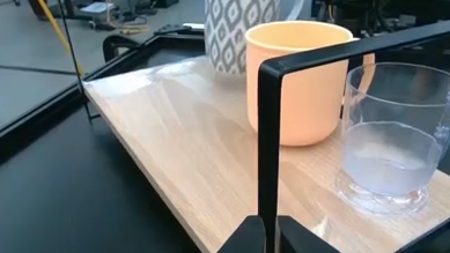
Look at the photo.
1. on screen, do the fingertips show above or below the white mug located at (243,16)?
below
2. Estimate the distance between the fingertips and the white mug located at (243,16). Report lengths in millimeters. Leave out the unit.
325
